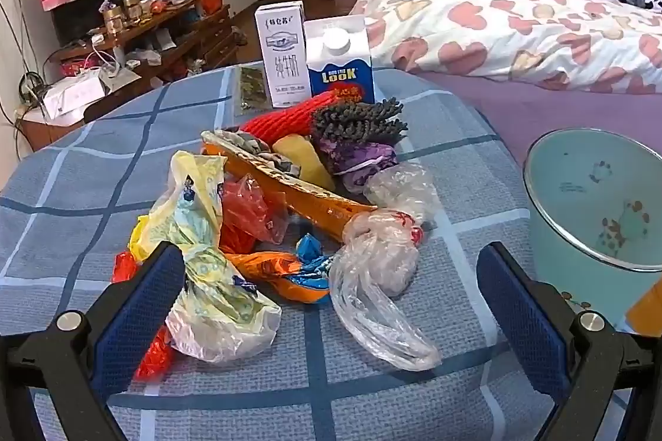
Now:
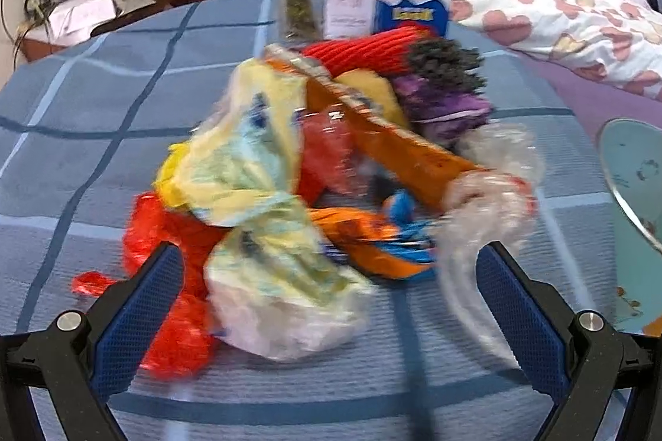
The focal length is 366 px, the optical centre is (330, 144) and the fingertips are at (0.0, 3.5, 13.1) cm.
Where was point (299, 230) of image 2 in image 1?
[217, 269]
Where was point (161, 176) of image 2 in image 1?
[132, 239]
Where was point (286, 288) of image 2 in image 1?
[212, 310]
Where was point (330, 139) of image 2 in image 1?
[247, 202]
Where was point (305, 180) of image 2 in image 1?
[237, 233]
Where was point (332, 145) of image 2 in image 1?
[251, 205]
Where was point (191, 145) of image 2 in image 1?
[150, 216]
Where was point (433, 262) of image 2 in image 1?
[328, 288]
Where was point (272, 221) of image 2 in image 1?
[198, 264]
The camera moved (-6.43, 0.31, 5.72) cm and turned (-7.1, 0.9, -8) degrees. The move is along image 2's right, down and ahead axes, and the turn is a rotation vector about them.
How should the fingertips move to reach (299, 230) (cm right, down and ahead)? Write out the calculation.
Same point in image 1: (217, 269)
Lens distortion: too large to triangulate
Depth by eye: about 14.6 cm
Right of the camera = (x - centre x) * depth / focal length = (299 - 330) * 14.6 / 366 = -1.2 cm
Down from the camera = (y - centre y) * depth / focal length = (230 - 144) * 14.6 / 366 = 3.4 cm
Offset = (right, down, depth) - fingertips = (-1.2, 3.4, 14.6) - (0.0, 3.5, 13.1) = (-1.2, -0.1, 1.5) cm
Would closing now pinch that exact spot? maybe
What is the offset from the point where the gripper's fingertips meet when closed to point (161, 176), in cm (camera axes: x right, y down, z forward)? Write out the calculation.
Same point in image 1: (132, 239)
Lens distortion: too large to triangulate
Depth by eye: about 16.9 cm
Right of the camera: about -8.5 cm
Down from the camera: about 1.6 cm
Offset = (right, down, depth) - fingertips = (-8.5, 1.6, 16.9) - (0.0, 3.5, 13.1) = (-8.5, -1.9, 3.8) cm
Would closing now pinch that exact spot? no
